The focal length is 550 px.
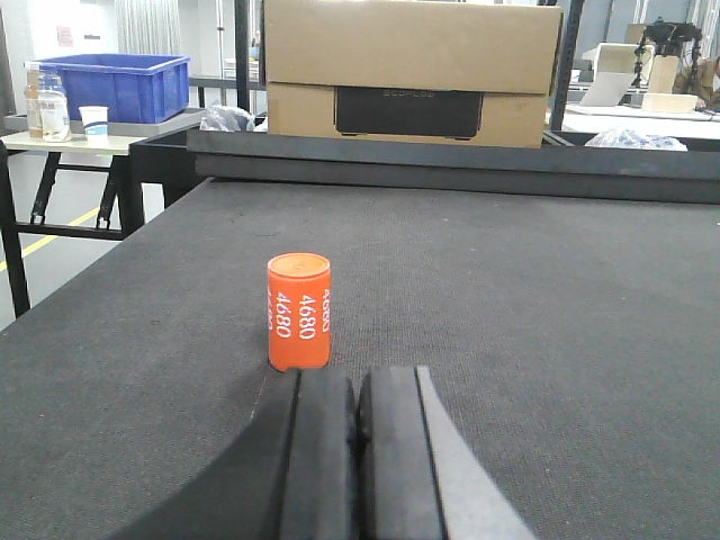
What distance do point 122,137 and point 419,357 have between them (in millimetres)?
1278

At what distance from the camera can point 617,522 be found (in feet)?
0.966

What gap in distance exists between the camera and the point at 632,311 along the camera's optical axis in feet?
1.748

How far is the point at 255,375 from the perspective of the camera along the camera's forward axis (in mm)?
404

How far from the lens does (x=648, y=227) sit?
0.781m

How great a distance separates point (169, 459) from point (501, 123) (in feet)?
2.532

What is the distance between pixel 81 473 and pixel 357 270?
0.343 metres

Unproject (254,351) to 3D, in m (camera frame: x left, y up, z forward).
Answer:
(0.073, -0.084, 0.435)

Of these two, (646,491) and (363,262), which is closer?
(646,491)

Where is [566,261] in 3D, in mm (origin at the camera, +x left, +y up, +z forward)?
(-252, -21, 648)

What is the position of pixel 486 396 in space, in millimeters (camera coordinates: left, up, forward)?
(-97, -107, 392)

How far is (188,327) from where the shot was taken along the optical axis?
0.470 meters

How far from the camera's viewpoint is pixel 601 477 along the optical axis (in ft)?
1.064

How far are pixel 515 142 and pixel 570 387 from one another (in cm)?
60.7

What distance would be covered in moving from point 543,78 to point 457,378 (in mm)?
648

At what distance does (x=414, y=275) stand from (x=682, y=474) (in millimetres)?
310

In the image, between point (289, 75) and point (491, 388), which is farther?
point (289, 75)

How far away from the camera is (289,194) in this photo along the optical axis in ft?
2.903

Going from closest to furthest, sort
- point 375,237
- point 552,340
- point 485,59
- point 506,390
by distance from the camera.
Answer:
point 506,390
point 552,340
point 375,237
point 485,59

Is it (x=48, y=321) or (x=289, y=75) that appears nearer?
(x=48, y=321)

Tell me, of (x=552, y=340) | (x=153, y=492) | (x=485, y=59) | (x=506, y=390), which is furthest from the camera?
(x=485, y=59)

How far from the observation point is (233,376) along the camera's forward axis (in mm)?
402

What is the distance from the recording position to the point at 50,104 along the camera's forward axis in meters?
1.429
